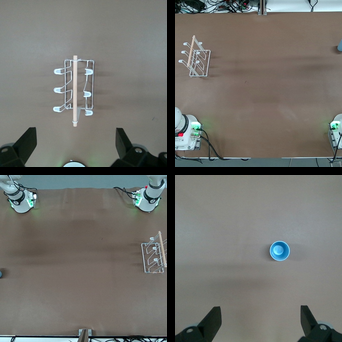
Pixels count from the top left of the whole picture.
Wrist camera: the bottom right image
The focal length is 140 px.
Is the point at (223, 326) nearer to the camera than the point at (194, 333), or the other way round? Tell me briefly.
The point at (194, 333), I think.

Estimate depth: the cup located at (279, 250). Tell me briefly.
Looks like 24 inches.

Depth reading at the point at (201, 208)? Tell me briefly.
25 inches or so.

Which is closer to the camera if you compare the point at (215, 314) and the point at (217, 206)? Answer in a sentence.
The point at (215, 314) sits closer.

